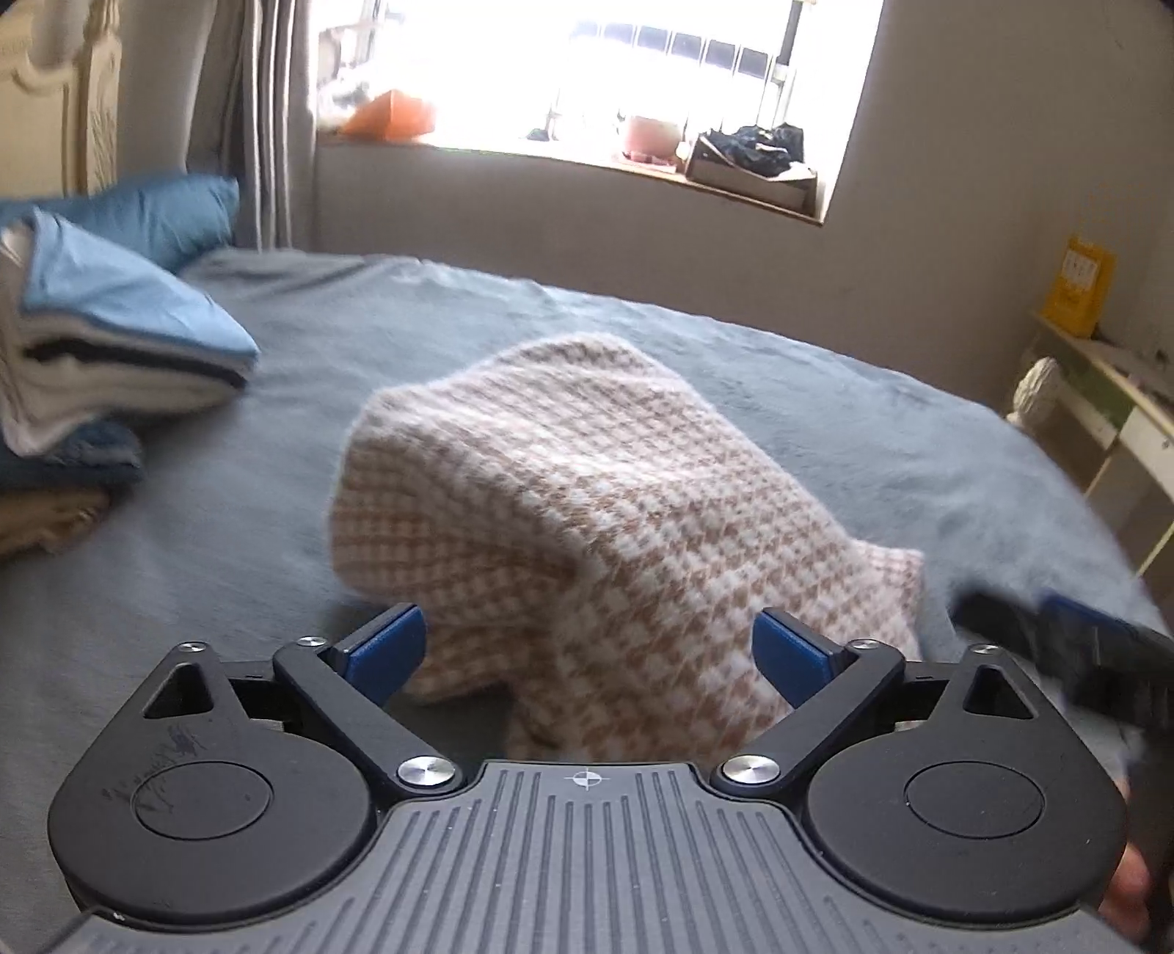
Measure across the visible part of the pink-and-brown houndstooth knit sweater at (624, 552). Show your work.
Real size ≈ 19.1 cm
Edges: (513, 704), (724, 417)
Size in the image = sqrt((724 - 513)^2 + (704 - 417)^2) = 356 px
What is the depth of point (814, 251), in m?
1.35
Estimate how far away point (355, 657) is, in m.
0.11
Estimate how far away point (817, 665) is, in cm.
11.6
